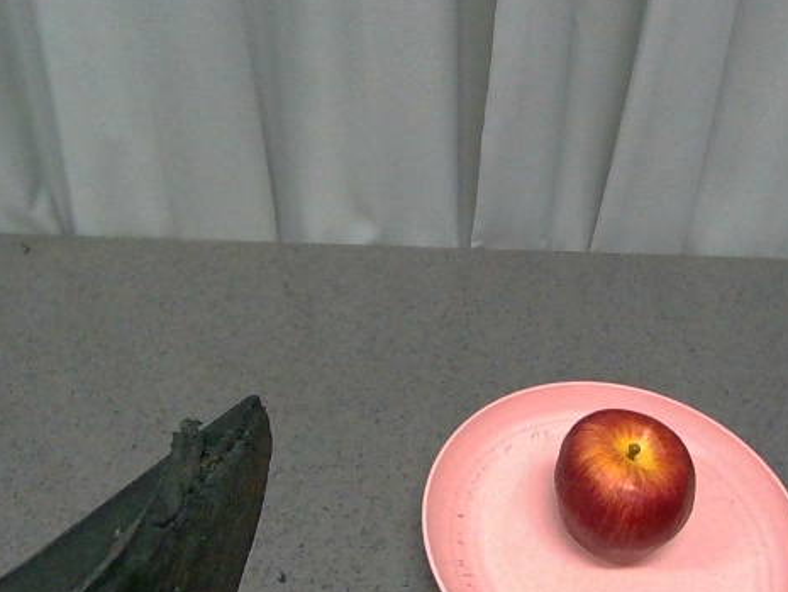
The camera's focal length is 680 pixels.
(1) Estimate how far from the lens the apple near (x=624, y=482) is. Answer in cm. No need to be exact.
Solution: The depth is 36cm.
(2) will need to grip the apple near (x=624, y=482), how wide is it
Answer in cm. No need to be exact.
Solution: That'd be about 8cm.
